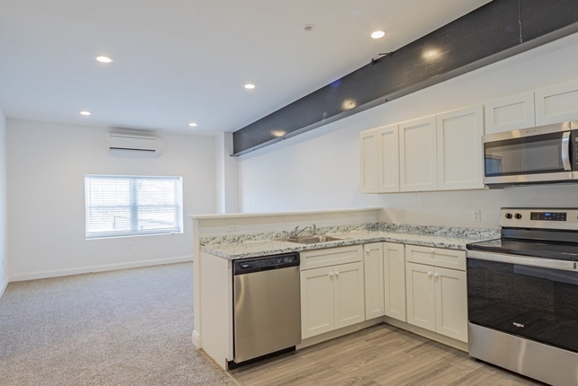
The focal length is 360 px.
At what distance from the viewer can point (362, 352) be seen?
3.03 metres

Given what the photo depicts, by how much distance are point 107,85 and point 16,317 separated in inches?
118

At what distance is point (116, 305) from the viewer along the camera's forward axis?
15.5 feet

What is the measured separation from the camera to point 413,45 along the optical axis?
347cm

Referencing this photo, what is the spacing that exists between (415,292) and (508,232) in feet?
3.04

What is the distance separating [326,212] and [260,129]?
3.01m

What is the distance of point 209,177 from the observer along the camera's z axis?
27.1 ft

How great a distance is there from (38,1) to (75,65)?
52.7 inches

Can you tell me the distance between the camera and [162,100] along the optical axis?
537cm

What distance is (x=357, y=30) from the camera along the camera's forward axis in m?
3.25

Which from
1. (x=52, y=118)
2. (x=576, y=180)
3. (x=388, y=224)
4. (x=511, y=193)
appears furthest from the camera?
(x=52, y=118)

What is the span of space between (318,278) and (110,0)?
2771mm

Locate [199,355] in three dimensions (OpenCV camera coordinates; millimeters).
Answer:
(-762, 1397, 3124)

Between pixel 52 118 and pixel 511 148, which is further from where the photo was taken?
pixel 52 118

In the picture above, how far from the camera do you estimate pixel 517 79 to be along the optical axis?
3.00 m

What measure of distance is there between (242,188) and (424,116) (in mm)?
4706

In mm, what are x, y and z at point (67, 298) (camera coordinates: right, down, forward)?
(-3086, 1479, 5138)

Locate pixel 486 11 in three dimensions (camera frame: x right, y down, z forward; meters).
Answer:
(1.56, -1.43, 2.80)

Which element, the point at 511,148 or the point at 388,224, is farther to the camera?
the point at 388,224

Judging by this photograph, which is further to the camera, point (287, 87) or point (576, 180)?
point (287, 87)

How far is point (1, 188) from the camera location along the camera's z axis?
5.54 m

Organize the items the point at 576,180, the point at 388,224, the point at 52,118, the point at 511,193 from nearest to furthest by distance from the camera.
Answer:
the point at 576,180
the point at 511,193
the point at 388,224
the point at 52,118

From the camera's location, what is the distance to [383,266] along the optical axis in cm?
355
